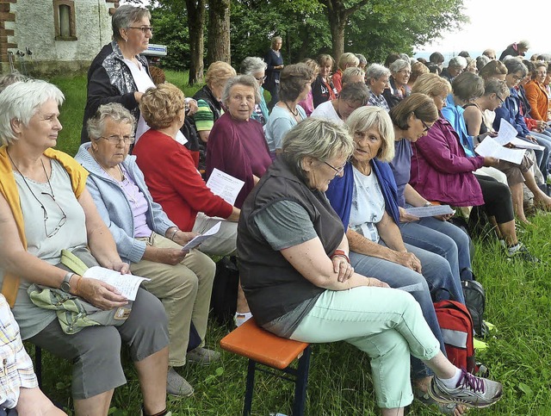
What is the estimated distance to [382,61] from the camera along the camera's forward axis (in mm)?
26016

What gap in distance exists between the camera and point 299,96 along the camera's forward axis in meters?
4.80

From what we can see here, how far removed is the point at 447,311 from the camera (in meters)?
3.09

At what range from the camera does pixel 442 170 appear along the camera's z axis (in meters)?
4.61

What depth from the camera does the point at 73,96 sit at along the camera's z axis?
12.3m

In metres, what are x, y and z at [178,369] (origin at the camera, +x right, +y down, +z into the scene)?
(-0.56, 0.93, 3.13)

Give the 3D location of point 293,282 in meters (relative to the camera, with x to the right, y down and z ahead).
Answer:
(0.08, 0.35, 2.53)

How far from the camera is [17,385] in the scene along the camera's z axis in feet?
6.33

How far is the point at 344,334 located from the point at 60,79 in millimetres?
15933

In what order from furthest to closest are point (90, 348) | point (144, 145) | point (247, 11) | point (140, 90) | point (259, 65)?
point (247, 11) → point (259, 65) → point (140, 90) → point (144, 145) → point (90, 348)

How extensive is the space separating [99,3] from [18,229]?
58.1 feet

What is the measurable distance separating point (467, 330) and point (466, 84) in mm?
3459

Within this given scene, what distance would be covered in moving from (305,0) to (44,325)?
15048 millimetres

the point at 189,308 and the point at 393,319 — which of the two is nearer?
the point at 393,319

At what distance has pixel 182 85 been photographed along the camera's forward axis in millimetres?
14797

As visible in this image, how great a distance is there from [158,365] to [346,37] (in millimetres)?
25667

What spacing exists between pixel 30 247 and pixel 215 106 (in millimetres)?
3145

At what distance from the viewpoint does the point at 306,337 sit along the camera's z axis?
2.53m

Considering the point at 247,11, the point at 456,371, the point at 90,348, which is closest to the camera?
the point at 90,348

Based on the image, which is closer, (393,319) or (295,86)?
(393,319)

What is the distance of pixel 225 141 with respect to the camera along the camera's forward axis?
3.91 metres

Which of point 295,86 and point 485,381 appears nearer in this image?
point 485,381

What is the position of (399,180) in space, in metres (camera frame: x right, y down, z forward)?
(0.94, -0.21, 4.16)
